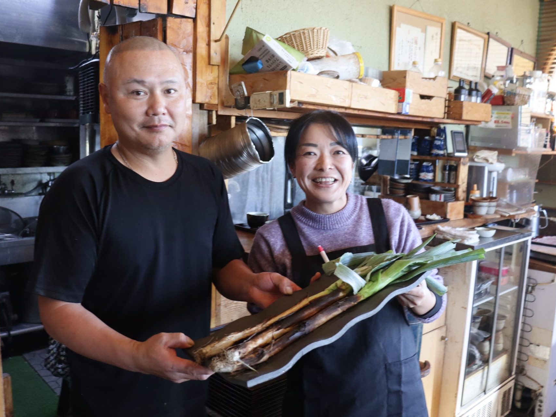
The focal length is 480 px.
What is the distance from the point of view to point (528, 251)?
348cm

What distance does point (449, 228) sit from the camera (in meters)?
3.24

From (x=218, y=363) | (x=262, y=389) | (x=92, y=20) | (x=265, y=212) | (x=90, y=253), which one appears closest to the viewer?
(x=218, y=363)

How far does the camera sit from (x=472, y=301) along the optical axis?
2.94 meters

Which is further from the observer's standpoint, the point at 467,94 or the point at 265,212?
the point at 467,94

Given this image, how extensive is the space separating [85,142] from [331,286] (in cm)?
405

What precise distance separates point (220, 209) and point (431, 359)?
1.98m

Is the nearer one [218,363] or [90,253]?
[218,363]

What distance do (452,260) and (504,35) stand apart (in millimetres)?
5133

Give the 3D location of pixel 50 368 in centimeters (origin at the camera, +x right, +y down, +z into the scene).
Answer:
(-125, 88, 261)

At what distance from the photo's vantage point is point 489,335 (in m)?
3.35

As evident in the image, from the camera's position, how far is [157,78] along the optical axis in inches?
51.4

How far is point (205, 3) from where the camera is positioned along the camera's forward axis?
7.78ft

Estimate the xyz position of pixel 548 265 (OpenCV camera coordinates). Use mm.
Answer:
(1980, 420, 3546)

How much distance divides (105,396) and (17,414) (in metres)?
2.16

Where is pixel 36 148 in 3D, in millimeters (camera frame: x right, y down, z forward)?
(-2356, -585, 4622)

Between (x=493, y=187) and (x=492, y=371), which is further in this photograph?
(x=493, y=187)

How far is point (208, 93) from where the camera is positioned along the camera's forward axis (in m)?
2.51

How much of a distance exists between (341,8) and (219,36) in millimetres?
1458

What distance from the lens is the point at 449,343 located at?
2.97 m

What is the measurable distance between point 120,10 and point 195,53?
0.40 m

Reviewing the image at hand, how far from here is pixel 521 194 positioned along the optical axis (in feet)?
16.5

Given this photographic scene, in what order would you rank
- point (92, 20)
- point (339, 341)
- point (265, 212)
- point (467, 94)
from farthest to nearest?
point (467, 94), point (265, 212), point (92, 20), point (339, 341)
